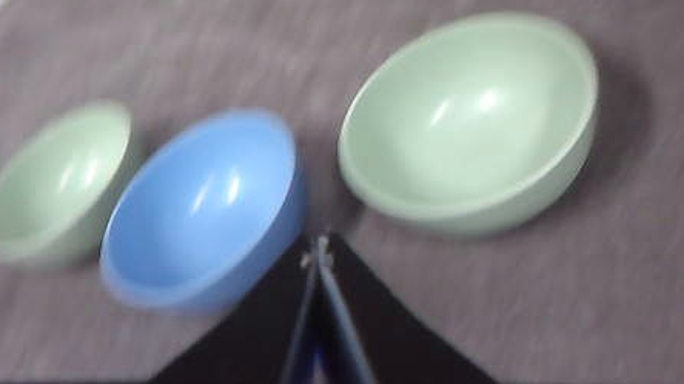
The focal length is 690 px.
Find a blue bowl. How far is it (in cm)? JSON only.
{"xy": [211, 210], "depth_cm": 47.4}
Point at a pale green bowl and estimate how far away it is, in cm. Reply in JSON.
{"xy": [466, 134], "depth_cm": 41.1}
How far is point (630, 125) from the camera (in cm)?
36.9
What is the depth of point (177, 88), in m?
0.626
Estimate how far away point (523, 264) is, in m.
0.346
